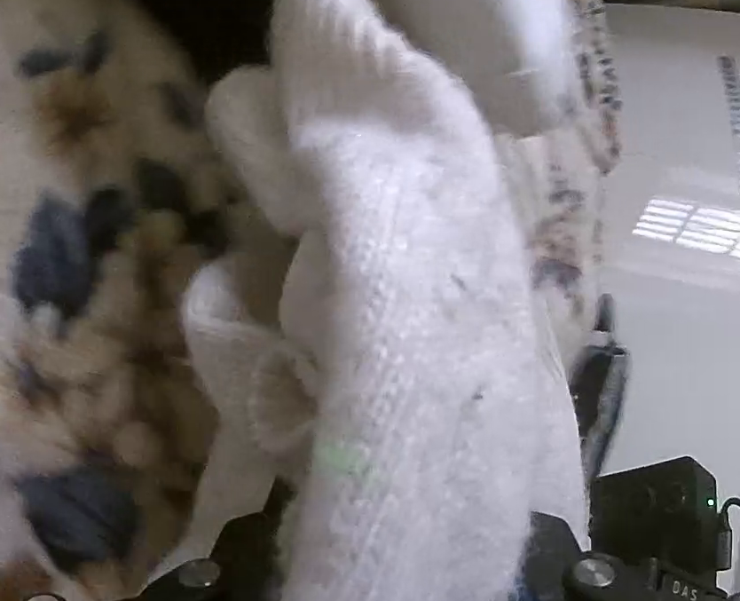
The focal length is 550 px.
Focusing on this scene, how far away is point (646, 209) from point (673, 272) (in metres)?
0.171

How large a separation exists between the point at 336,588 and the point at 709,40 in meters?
1.788

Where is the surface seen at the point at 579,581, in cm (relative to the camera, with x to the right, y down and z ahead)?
(3.4, 4.6, 7.6)

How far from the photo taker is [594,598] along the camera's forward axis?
2.82 inches

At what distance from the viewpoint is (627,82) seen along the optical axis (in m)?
1.303

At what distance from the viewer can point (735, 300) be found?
1.036 m

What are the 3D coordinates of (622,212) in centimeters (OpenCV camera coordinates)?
(59.5, -21.5, 119.2)

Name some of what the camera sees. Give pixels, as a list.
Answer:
- white knit sock (398,364)

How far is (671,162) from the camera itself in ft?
3.903

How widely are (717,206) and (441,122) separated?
1.321 meters

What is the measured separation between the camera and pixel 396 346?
8.4 cm

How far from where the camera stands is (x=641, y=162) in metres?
1.214

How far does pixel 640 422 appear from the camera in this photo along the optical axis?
1040 mm

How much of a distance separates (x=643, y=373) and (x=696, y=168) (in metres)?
0.548

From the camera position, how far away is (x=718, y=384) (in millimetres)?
994
